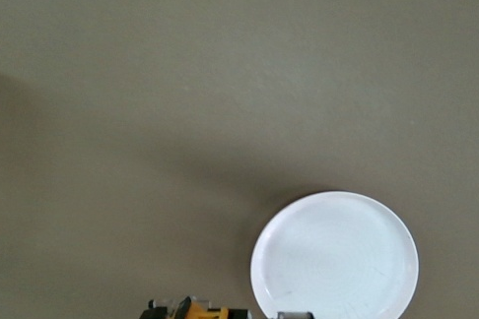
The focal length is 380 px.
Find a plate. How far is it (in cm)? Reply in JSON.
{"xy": [336, 258], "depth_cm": 43.8}
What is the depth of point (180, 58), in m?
0.400
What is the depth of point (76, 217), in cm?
44.5
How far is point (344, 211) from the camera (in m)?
0.424
